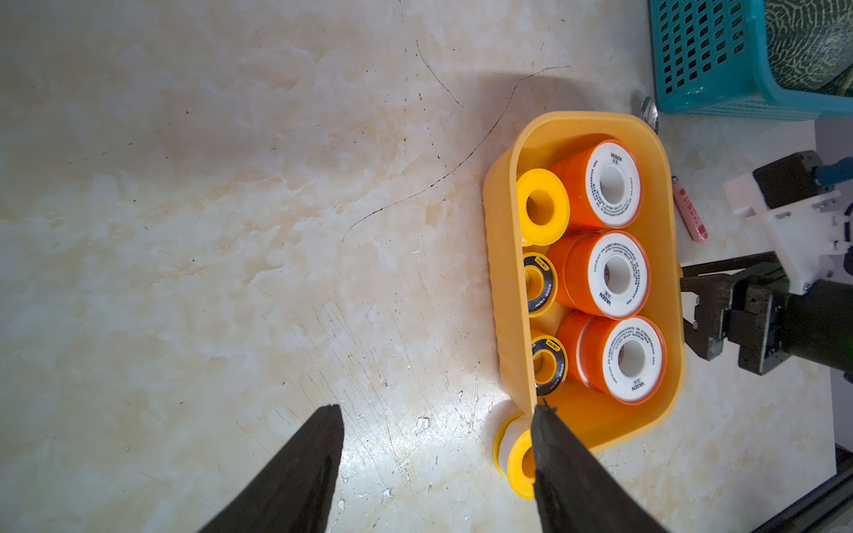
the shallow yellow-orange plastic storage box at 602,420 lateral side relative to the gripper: Right.
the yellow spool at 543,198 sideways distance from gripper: Right: 94 mm.
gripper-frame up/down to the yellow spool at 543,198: Up: 18 mm.
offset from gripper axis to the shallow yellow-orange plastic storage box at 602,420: Right: 149 mm; down: 144 mm.
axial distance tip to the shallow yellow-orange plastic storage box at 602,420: 107 mm.
